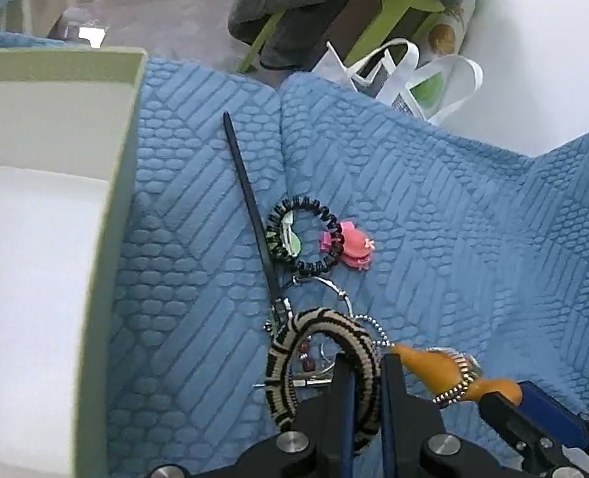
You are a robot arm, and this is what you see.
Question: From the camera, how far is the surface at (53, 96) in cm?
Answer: 16.2 cm

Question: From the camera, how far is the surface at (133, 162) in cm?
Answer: 19.6 cm

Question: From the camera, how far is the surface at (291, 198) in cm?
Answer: 27.6 cm

